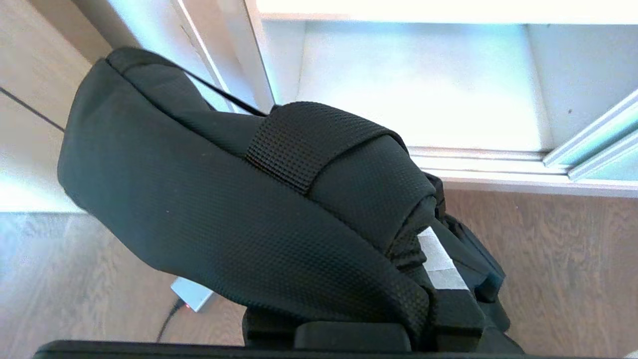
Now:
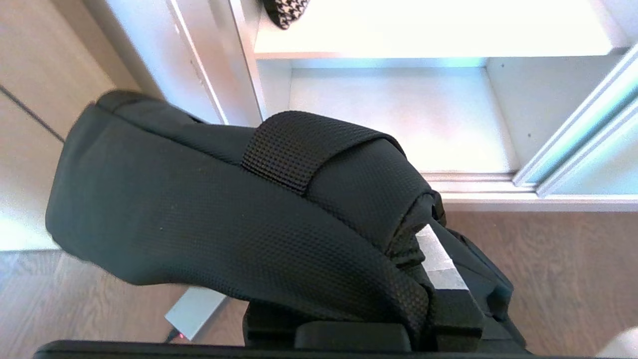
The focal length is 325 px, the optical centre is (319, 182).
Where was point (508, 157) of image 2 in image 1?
[541, 134]
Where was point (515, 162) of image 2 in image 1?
[549, 140]
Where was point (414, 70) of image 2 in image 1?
[443, 26]
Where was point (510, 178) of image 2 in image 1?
[541, 158]
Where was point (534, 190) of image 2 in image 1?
[566, 173]
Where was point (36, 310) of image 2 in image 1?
[47, 272]
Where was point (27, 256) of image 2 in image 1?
[35, 218]
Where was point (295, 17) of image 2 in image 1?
out of view
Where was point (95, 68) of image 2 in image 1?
[60, 42]
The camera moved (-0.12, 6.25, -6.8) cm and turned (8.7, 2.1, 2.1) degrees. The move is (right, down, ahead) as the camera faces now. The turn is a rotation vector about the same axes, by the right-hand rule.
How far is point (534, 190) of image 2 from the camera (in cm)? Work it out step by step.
In image 1: (566, 173)
Lens distortion: small
With the camera's turn undone = (566, 173) rotated by (-8.7, -2.1, -2.1) degrees = (549, 213)
Parallax in y = 213 − 190 = 23 px
Pixels from centre = 213 − 182 = 31 px
Depth = (focal length × move down − pixels from centre × move ahead) ÷ parallax = (325 × 6.25 − 31 × (-6.8)) ÷ 23 = (2031.25 − (-210.8)) ÷ 23 = 2242.05 ÷ 23 = 97.5 cm
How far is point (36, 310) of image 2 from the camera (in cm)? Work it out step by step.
In image 1: (47, 272)
Lens distortion: small
With the camera's turn undone = (47, 272) rotated by (-8.7, -2.1, -2.1) degrees = (13, 343)
Parallax in y = 343 − 310 = 33 px
Pixels from centre = 343 − 182 = 161 px
Depth = (focal length × move down − pixels from centre × move ahead) ÷ parallax = (325 × 6.25 − 161 × (-6.8)) ÷ 33 = (2031.25 − (-1094.8)) ÷ 33 = 3126.05 ÷ 33 = 94.7 cm
